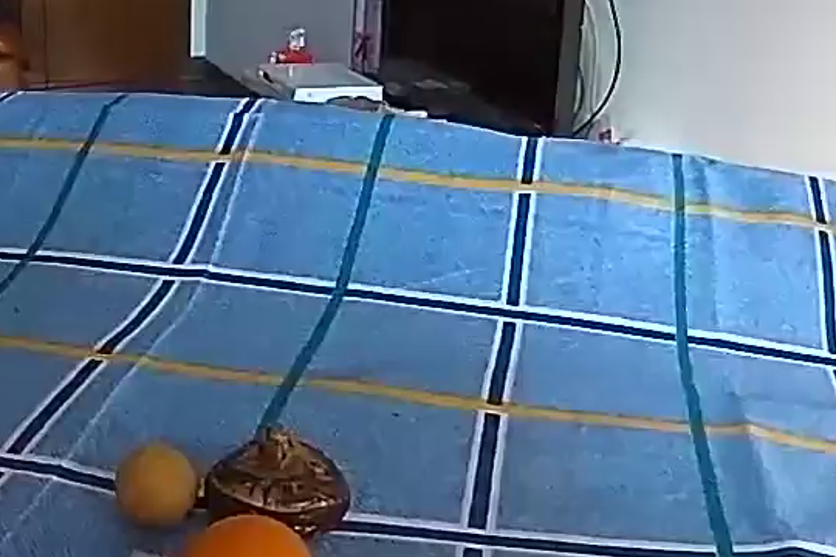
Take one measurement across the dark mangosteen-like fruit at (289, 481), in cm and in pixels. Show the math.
Actual span ≈ 4.3 cm
Opposite edges: (211, 466), (350, 493)
Apparent span = √((350 - 211)² + (493 - 466)²) = 142 px
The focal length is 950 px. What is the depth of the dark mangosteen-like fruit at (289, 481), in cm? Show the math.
Depth = focal length × actual span / apparent span = 950 × 4.3 / 142 = 28.8 cm
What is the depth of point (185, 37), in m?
4.475
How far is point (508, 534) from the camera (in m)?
0.287
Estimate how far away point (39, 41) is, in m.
4.195
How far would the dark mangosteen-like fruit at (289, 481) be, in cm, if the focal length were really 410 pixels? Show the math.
Depth = focal length × actual span / apparent span = 410 × 4.3 / 142 = 12.4 cm
